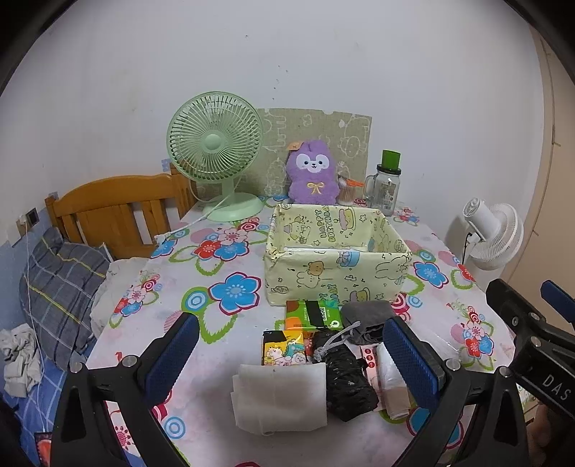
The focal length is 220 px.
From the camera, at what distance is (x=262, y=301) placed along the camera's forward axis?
32.6 centimetres

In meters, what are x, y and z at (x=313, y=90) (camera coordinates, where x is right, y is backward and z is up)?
(0.069, -0.519, 0.469)

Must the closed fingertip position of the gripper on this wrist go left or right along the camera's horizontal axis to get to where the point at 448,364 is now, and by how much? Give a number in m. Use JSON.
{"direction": "right", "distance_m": 0.060}

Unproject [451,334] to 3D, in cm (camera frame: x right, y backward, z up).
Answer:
(25.0, -25.6, -12.8)

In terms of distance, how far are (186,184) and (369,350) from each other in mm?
662

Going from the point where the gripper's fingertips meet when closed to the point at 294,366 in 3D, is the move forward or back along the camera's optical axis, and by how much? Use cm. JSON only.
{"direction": "forward", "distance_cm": 6.3}

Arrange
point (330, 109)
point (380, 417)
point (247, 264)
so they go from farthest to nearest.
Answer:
point (330, 109)
point (247, 264)
point (380, 417)

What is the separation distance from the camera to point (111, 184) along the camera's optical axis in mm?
599

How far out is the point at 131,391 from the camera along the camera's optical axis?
0.046 m

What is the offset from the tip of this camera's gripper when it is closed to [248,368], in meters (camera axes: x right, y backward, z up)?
(-0.040, -0.060, -0.079)

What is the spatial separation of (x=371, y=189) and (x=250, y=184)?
37.5cm

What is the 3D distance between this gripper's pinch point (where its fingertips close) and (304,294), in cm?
16.8

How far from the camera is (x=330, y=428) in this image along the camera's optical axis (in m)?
0.173

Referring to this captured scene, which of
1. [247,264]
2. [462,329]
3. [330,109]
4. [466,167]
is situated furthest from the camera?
[466,167]

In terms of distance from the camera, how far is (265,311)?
31.2cm

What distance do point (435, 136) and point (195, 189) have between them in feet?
2.799

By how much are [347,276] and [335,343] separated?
0.090m

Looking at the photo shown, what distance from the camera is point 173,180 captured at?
2.008ft

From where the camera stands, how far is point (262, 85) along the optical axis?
0.507 meters

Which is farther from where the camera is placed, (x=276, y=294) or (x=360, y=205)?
(x=360, y=205)

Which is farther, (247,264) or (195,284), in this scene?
(247,264)

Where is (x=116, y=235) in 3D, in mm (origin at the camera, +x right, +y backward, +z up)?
(-738, -725, 66)

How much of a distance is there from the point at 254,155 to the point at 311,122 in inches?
9.66

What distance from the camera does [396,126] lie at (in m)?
0.569

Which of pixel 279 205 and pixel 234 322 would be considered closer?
pixel 234 322

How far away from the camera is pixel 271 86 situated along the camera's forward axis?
509mm

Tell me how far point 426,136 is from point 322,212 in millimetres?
554
